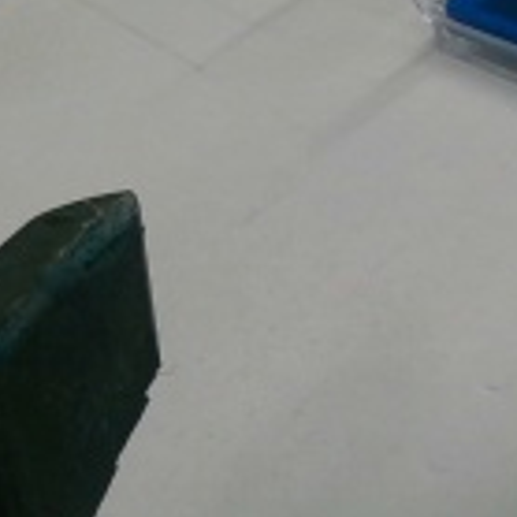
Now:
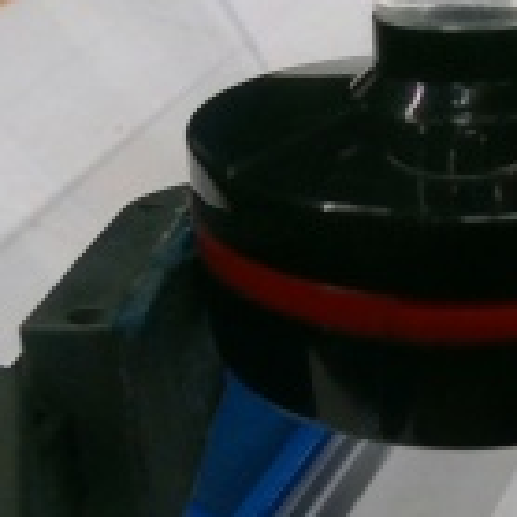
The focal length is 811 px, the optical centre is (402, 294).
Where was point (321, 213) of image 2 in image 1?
moved
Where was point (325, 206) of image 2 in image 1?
moved
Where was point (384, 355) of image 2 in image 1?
moved
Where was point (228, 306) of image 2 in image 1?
out of view
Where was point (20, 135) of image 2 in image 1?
out of view
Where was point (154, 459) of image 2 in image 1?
on the gripper
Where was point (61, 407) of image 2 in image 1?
on the gripper
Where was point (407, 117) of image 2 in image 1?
out of view
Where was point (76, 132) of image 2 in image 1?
out of view
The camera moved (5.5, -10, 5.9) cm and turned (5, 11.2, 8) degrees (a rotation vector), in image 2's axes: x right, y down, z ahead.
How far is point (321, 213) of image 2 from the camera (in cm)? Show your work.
In image 1: it moved, so can't triangulate
Depth by eye ≈ 7.5 cm
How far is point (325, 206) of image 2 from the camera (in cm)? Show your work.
In image 1: it moved, so can't triangulate
Depth by eye ≈ 7.5 cm
